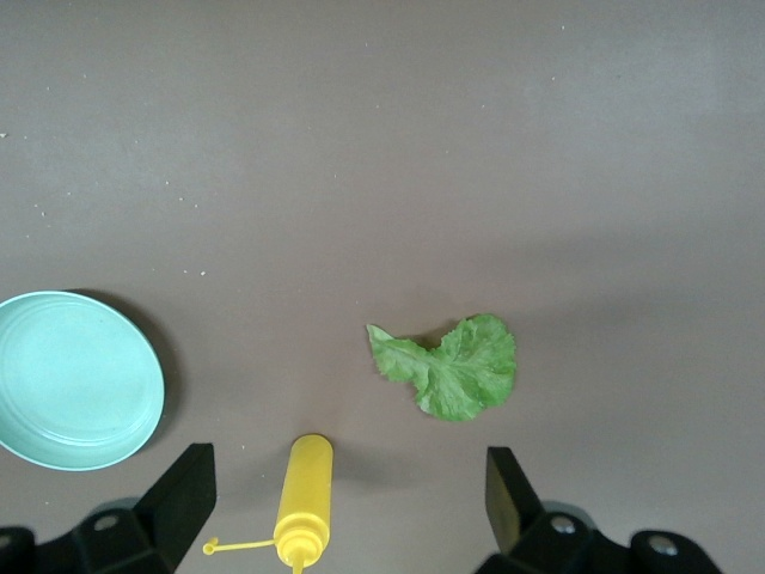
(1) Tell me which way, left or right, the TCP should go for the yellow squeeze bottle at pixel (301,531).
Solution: Should be left.
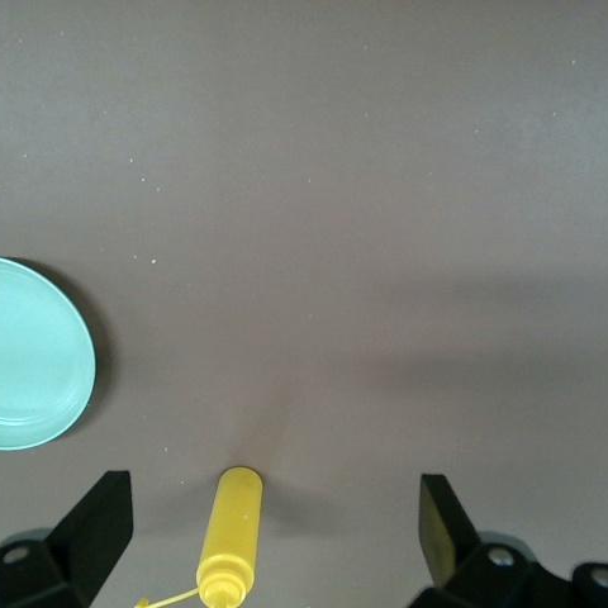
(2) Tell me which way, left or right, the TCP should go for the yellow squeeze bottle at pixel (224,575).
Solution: Should be left.
